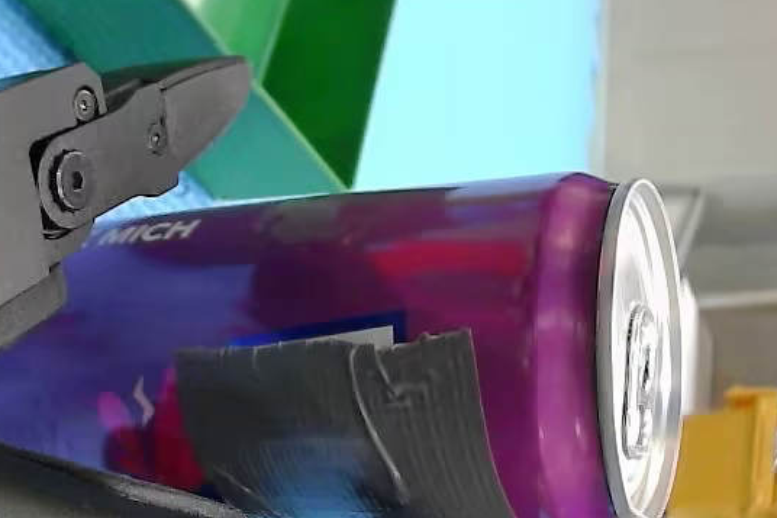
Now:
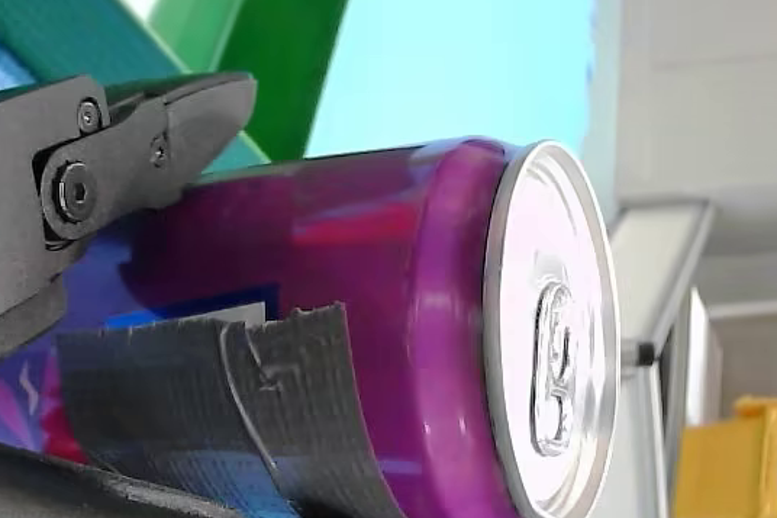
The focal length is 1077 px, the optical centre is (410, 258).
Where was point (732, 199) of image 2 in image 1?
[723, 190]
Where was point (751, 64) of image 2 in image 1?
[741, 56]
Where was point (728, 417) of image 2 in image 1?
[719, 407]
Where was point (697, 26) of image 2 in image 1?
[688, 18]
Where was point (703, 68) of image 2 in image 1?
[694, 60]
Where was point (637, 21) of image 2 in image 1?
[627, 12]
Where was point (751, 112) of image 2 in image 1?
[741, 103]
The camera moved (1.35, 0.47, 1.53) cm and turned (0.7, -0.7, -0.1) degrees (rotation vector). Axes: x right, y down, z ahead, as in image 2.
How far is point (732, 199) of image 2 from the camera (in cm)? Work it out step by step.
Same point in image 1: (723, 190)
Lens distortion: too large to triangulate
Depth by eye ≈ 222.5 cm
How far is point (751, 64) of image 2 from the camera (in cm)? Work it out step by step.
Same point in image 1: (741, 56)
Lens distortion: too large to triangulate
Depth by eye ≈ 226.7 cm
